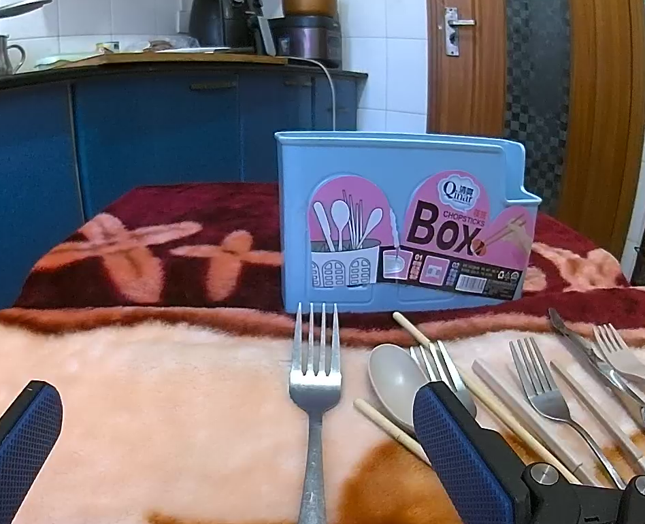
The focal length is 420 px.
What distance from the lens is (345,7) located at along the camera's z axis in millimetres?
1481

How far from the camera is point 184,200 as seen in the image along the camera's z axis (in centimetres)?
47.0

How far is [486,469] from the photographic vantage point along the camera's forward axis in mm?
76

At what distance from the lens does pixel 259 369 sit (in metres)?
0.21

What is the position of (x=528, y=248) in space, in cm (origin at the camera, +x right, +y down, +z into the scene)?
(15.4, -1.0, 28.5)

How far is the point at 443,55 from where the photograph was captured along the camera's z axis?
4.318 ft

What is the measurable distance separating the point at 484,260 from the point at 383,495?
0.593 ft

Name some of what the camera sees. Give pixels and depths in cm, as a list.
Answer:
- blanket-covered table [129, 397]: 17.7 cm
- steel fork [313, 410]: 18.4 cm

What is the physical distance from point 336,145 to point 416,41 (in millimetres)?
1462

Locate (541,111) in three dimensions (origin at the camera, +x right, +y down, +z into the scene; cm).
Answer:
(79.8, -51.6, 127.7)

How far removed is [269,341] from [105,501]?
0.406 feet

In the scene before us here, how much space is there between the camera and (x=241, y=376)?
20.1 cm

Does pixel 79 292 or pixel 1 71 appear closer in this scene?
pixel 79 292

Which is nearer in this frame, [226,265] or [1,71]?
[226,265]

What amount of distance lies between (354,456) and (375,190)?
147 millimetres

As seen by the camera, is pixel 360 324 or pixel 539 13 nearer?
pixel 360 324

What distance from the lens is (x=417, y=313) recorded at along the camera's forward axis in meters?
0.27

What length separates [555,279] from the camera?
0.36 meters
